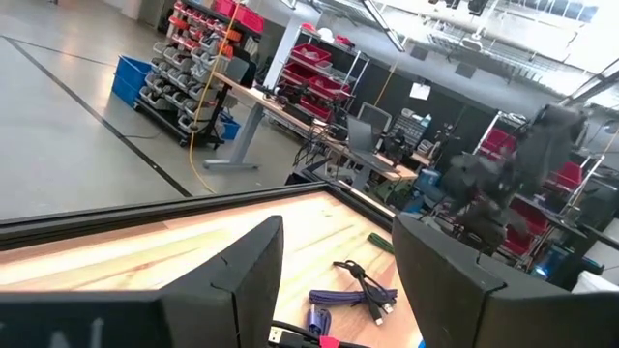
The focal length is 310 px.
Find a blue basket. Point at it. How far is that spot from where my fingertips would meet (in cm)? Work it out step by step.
Where the fingertips would meet: at (341, 232), depth ≈ 11.0 cm
Blue basket: at (132, 69), depth ≈ 345.7 cm
Forward = object depth - fingertip depth = 345.7 - 11.0 = 334.7 cm
Right of the fingertips ≈ -201.3 cm
Down from the fingertips ≈ -122.4 cm
Straight-line distance = √(forward² + right² + down²) = √(334.7² + (-201.3)² + (-122.4)²) = 409.3 cm
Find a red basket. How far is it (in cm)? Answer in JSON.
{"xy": [308, 47], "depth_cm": 520.0}
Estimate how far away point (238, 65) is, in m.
2.78
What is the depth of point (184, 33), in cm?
326.9
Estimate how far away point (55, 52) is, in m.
3.79
